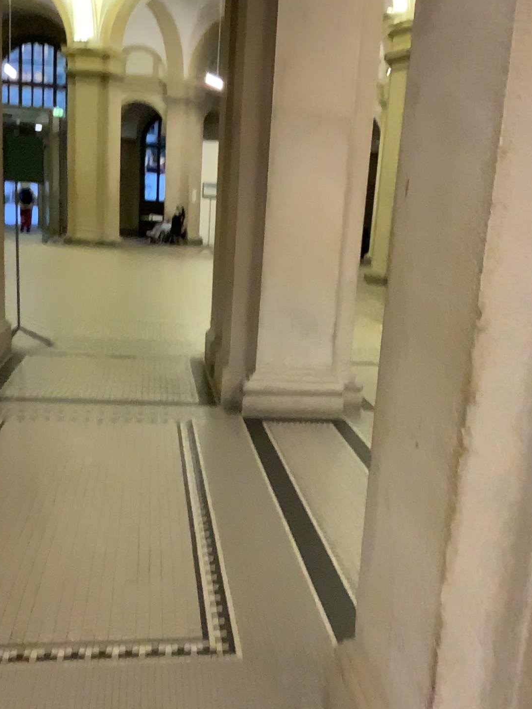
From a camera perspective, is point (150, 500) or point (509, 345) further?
point (150, 500)

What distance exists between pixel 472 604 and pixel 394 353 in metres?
0.58

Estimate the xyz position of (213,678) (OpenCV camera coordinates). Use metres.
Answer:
(-0.16, 0.97, 2.33)

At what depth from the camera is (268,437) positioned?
487cm

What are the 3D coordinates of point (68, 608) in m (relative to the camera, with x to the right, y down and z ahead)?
(-0.67, 0.87, 2.68)

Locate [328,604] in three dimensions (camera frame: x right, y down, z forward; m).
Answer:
(0.23, 0.91, 2.83)

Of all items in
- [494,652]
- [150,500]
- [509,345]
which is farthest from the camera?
[150,500]

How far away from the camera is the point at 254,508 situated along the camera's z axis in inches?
146

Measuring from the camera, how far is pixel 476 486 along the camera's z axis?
1.42 m

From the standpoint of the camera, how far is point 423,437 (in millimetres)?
1588

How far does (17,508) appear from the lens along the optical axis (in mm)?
3505

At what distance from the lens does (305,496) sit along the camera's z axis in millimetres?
3912

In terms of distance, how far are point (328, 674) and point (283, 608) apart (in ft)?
1.82

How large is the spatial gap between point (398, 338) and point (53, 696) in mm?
1405

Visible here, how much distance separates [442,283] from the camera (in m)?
1.52

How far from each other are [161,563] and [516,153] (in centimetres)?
226

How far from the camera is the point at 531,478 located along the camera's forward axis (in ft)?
4.73

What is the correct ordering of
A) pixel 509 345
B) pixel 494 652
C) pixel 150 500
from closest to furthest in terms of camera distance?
pixel 509 345, pixel 494 652, pixel 150 500

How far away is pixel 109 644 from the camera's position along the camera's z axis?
97.0 inches

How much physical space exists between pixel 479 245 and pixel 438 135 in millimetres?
330

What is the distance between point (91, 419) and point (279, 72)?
2.47 meters
